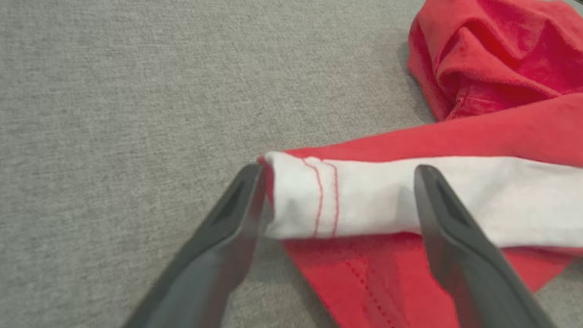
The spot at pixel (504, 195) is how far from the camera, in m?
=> 0.128
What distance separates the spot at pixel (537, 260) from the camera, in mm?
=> 133
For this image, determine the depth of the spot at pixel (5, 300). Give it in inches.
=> 3.7
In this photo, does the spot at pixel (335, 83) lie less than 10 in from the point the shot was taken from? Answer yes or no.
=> Yes.
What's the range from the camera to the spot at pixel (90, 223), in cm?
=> 11.0
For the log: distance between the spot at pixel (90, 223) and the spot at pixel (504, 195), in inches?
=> 5.3
